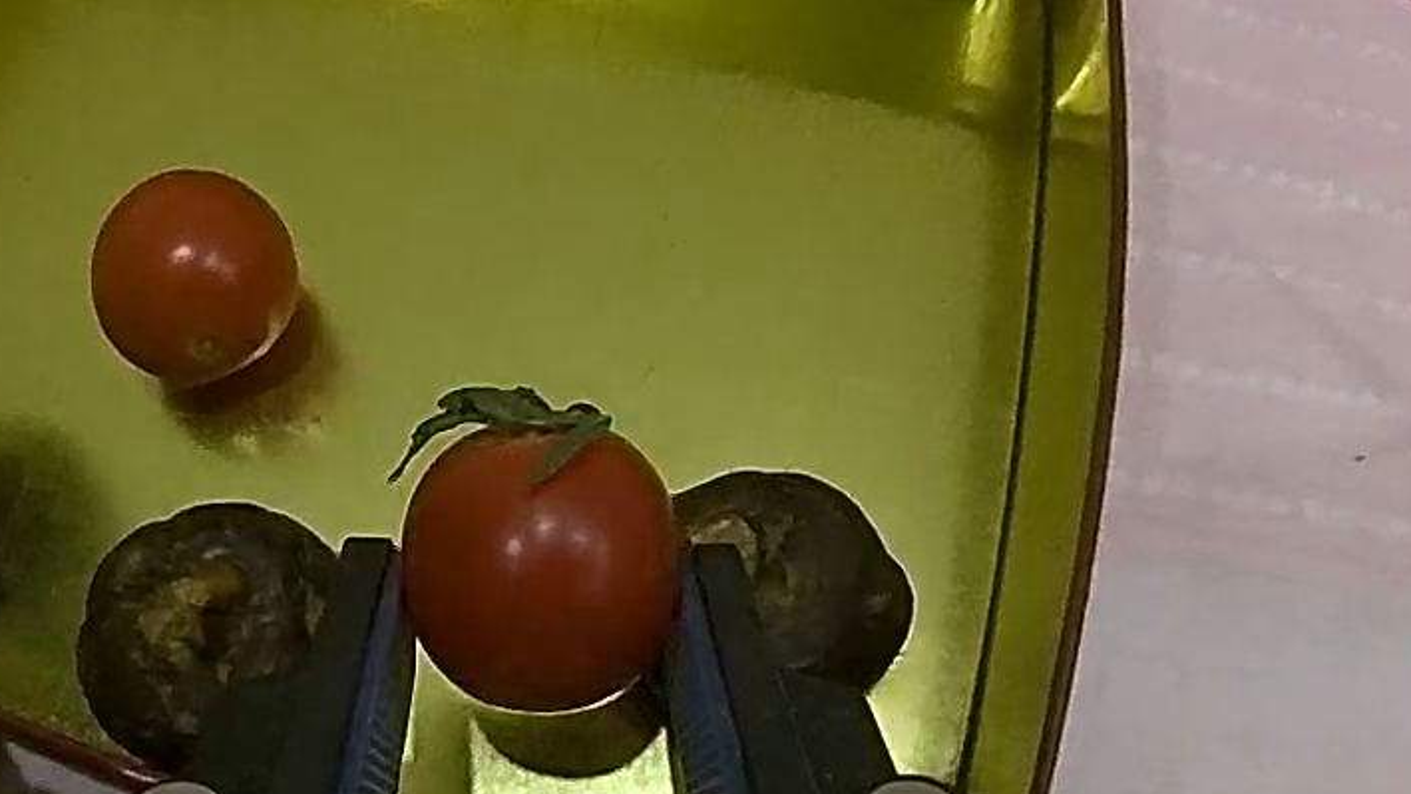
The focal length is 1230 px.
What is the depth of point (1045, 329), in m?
0.161
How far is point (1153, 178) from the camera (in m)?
0.186
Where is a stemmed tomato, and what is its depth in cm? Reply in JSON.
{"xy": [540, 560], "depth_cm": 10.6}
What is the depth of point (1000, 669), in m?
0.141
